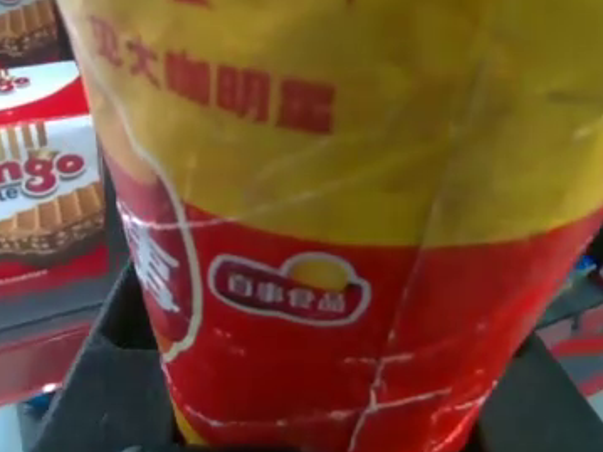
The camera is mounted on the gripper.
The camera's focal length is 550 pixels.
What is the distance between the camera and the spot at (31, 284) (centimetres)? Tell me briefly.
The camera sees the spot at (31, 284) at a depth of 34.8 cm.
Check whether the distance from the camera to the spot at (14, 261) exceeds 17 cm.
Yes
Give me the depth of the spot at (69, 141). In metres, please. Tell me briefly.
The estimated depth of the spot at (69, 141) from the camera is 0.287 m.
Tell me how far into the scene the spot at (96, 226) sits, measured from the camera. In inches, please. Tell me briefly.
The spot at (96, 226) has a depth from the camera of 13.4 in.
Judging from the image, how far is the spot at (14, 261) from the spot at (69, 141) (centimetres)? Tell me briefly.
The spot at (14, 261) and the spot at (69, 141) are 9.4 cm apart.
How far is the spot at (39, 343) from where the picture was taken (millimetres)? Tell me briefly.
In camera coordinates, the spot at (39, 343) has a depth of 342 mm.
